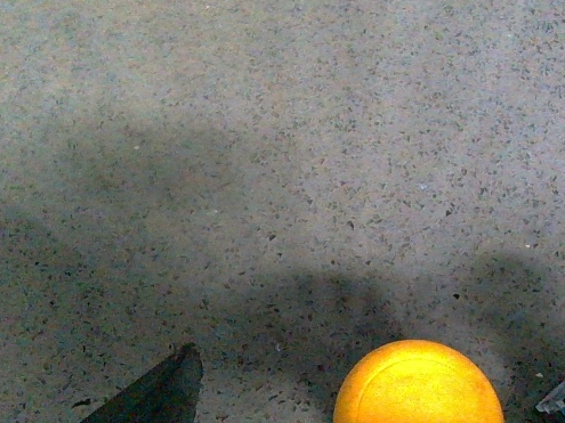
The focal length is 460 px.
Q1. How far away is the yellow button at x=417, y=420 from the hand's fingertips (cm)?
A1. ~1.5 cm

